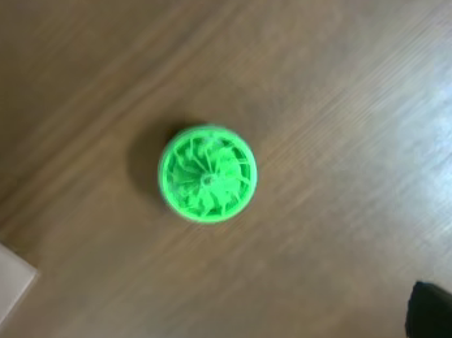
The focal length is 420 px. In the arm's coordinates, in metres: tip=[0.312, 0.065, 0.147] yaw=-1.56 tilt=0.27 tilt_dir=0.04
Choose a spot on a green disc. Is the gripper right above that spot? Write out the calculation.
Green disc: at (209, 174)
Going straight down, the gripper lands at: (182, 182)
Offset right in the picture ≈ 0.013 m
Offset up in the picture ≈ 0.006 m
Picture right, in the arm's axes = (cos(yaw), sin(yaw)) = (cos(-1.56), sin(-1.56)) = (0.011, -1.000)
Picture up, in the arm's axes = (-sin(yaw), cos(yaw)) = (1.000, 0.011)
Move = offset right * picture right + offset up * picture up = 0.013 * (0.011, -1.000) + 0.006 * (1.000, 0.011) = (0.006, -0.013) m
Goal = tip + move = (0.312, 0.065) + (0.006, -0.013) = (0.318, 0.052) m
Distance to move = sqrt(0.006^2 + (-0.013)^2) = 0.014 m
Lined up (within 0.02 m)? 0.014 < 0.02, so yes
